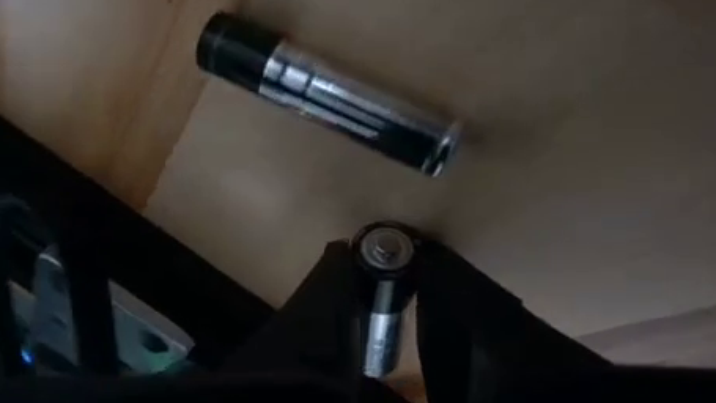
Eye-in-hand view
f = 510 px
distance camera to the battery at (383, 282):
3.7in
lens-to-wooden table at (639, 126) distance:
2.4in
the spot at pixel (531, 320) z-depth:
2.8in
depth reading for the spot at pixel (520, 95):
2.5in
